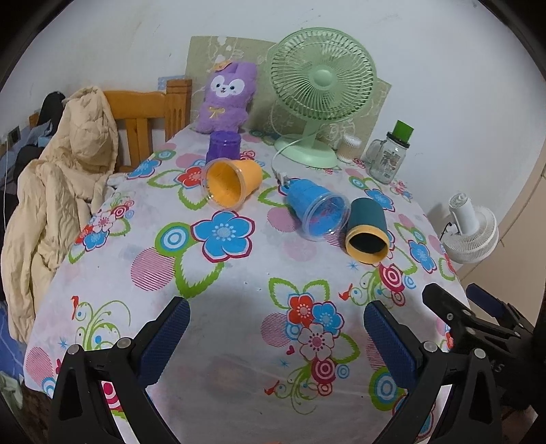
The camera depth at the green desk fan @ <320, 95> is 329 millimeters.
The distance of the purple plush toy @ <225, 98> from the green lid @ <402, 131> is about 466 millimeters.
In the depth comparison of the table @ <225, 297> and the purple plush toy @ <225, 98>, the closer one is the table.
The orange cup @ <232, 182> appears at a camera distance of 325 millimeters.
Of the green lid @ <402, 131> and the purple cup @ <223, 145>, the shallower in depth is the purple cup.
